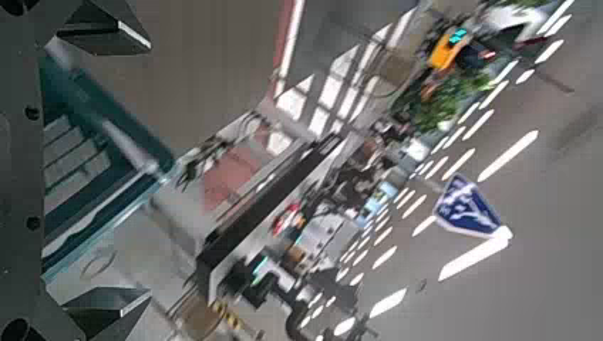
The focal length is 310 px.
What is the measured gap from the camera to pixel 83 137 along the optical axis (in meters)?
0.377

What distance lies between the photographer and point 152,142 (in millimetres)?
342

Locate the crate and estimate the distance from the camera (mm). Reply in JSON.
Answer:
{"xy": [78, 142], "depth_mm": 374}

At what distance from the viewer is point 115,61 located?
432 mm

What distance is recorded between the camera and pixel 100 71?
0.422 m

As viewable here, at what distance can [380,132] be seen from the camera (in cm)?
722.6
